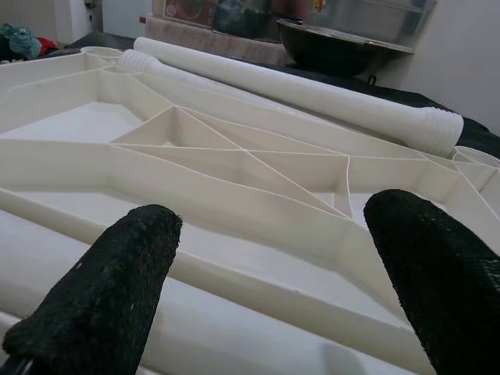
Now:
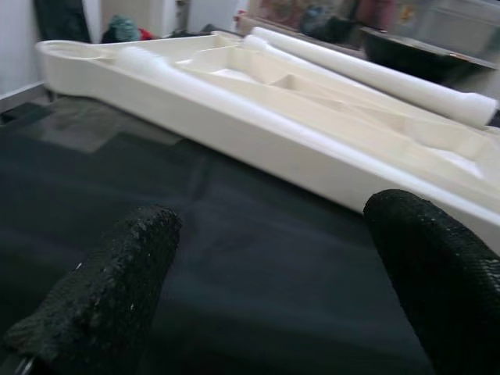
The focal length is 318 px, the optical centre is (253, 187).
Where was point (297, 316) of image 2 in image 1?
out of view
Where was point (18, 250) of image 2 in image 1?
out of view
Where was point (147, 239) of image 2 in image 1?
on the gripper
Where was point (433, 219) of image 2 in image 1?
on the gripper
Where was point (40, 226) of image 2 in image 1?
out of view
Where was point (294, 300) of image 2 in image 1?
out of view
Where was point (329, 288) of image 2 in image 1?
out of view
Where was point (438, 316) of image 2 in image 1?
on the gripper
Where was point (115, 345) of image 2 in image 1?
on the gripper
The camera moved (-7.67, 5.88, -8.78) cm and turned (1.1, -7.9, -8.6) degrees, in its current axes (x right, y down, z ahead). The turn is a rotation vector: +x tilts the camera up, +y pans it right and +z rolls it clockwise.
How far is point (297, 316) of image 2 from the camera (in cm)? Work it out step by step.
Same point in image 1: out of view, so can't triangulate
Depth by eye ≈ 15.9 cm
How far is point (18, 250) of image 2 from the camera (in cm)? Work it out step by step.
Same point in image 1: out of view, so can't triangulate
Depth by eye ≈ 15.2 cm
